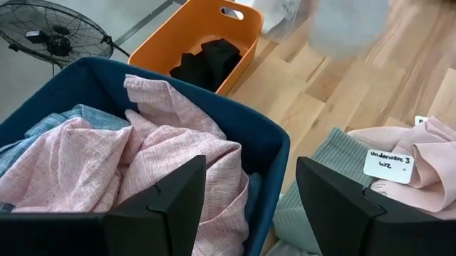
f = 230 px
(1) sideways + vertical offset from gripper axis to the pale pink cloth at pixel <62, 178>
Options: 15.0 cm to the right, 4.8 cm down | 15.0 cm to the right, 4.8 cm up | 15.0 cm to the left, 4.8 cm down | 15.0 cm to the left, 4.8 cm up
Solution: 15.0 cm to the left, 4.8 cm down
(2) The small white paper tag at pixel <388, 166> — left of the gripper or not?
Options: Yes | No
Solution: No
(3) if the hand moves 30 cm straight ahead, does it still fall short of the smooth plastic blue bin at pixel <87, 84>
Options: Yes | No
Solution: No
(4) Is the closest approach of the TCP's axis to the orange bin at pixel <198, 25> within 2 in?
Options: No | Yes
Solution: No
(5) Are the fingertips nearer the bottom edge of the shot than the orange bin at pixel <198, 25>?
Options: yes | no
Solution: yes
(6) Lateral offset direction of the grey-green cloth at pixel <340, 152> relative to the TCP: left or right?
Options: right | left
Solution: right
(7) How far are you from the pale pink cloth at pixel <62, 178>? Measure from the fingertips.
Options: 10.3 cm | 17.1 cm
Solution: 17.1 cm
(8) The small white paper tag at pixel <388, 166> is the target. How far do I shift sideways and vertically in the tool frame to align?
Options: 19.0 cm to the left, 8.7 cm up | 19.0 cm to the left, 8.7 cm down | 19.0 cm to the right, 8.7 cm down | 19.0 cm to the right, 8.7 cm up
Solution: 19.0 cm to the right, 8.7 cm down
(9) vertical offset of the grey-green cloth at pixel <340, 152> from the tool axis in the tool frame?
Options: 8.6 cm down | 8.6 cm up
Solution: 8.6 cm down
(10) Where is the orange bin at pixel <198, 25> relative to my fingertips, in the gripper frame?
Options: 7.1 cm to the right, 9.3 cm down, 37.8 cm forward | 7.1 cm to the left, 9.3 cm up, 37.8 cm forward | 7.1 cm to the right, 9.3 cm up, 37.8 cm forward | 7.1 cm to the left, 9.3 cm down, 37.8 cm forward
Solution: 7.1 cm to the left, 9.3 cm up, 37.8 cm forward
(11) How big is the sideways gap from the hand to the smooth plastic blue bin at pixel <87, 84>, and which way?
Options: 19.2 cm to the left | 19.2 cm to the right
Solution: 19.2 cm to the left
